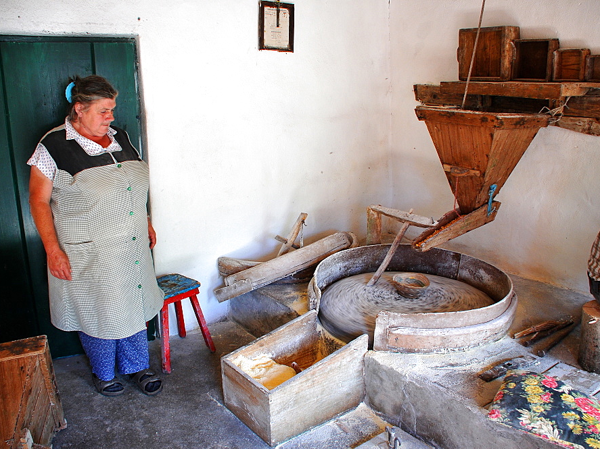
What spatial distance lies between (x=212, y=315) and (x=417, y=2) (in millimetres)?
2814

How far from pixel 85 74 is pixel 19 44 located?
0.36 metres

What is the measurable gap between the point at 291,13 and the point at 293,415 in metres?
2.66

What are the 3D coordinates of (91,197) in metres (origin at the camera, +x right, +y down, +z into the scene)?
(-1.08, -0.14, 2.85)

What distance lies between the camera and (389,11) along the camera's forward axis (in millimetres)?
4355

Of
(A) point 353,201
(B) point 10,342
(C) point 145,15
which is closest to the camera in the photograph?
(B) point 10,342

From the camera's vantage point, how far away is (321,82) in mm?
4131

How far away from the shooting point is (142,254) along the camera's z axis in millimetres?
3085

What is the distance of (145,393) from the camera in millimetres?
3187

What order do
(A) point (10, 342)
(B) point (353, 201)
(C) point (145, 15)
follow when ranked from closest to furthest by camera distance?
(A) point (10, 342) < (C) point (145, 15) < (B) point (353, 201)

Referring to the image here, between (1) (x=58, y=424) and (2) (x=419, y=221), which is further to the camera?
(2) (x=419, y=221)

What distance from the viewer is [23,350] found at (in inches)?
105

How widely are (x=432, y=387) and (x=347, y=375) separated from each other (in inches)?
18.7

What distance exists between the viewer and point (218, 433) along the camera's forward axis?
112 inches

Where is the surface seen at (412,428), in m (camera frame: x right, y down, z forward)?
(0.57, 1.04, 2.77)

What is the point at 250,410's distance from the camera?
2806 millimetres

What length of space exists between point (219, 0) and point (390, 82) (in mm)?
1631

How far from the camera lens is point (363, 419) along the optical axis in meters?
2.94

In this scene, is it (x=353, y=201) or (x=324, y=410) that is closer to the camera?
(x=324, y=410)

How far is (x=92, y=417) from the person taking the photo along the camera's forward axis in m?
2.98

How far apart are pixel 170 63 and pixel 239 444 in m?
2.27

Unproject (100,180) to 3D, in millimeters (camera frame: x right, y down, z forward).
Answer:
(-1045, -230, 2870)

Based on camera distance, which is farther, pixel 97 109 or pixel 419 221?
pixel 419 221
